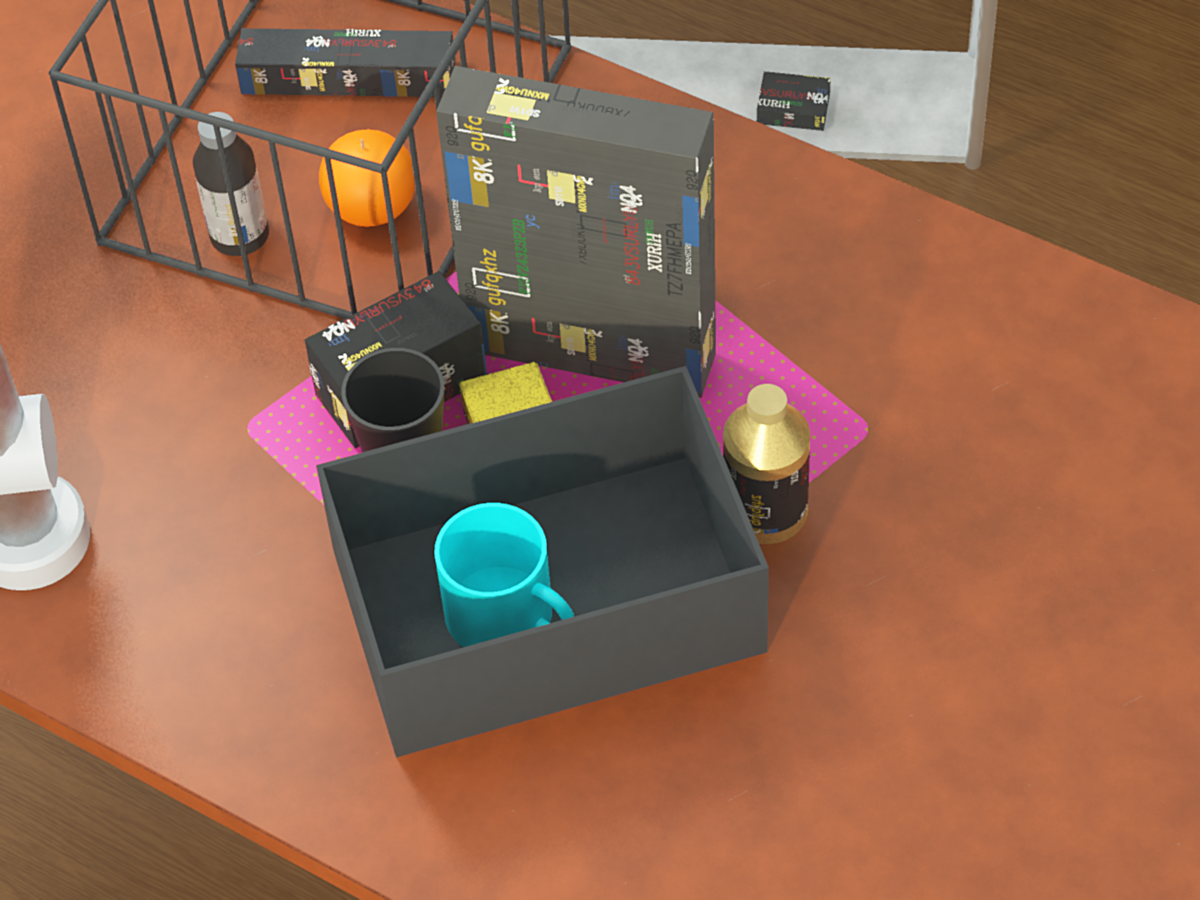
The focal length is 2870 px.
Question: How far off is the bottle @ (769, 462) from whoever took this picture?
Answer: 2.2 m

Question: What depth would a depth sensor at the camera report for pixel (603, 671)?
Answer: 2.2 m

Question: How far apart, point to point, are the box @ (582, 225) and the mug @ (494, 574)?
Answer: 0.3 m

